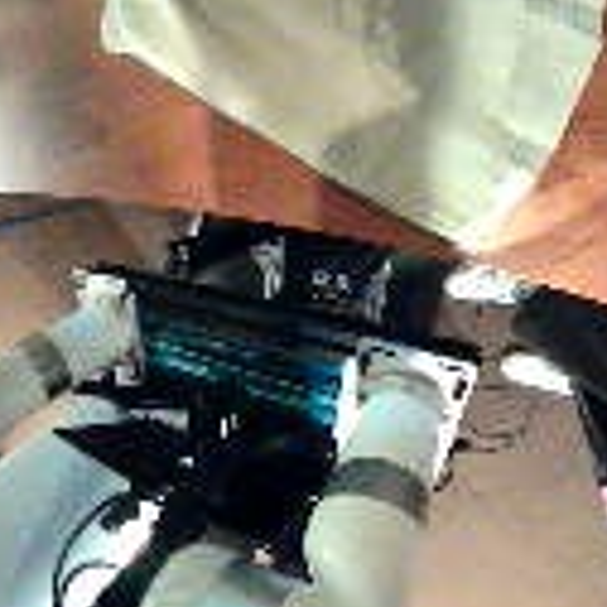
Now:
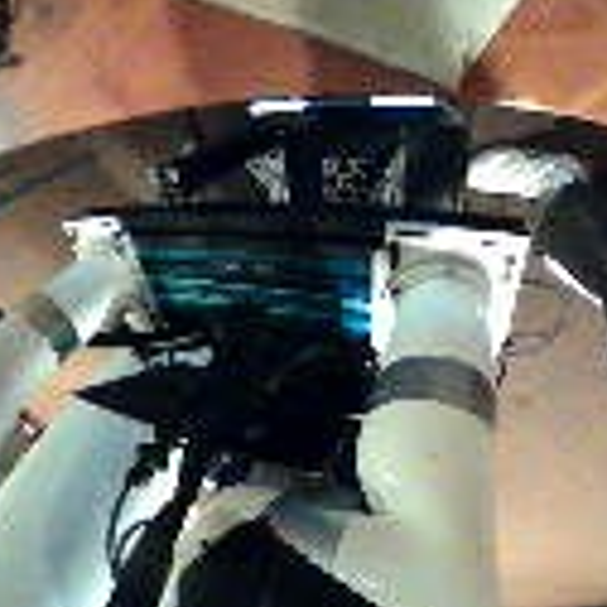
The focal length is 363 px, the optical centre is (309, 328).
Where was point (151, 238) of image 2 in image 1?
[152, 305]
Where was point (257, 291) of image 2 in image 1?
[240, 372]
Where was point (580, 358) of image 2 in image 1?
[543, 458]
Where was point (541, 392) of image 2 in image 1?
[499, 489]
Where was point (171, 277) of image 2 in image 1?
[163, 342]
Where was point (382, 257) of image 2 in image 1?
[354, 364]
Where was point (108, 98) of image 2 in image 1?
[141, 183]
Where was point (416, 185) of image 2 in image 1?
[399, 288]
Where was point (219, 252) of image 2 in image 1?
[210, 331]
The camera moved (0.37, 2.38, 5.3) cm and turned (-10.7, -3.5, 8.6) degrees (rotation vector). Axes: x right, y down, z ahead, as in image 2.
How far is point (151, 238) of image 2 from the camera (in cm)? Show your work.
In image 1: (152, 305)
Lens distortion: too large to triangulate
Depth ≈ 44.1 cm
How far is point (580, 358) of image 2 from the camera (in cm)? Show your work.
In image 1: (543, 458)
Lens distortion: too large to triangulate
Depth ≈ 110.6 cm
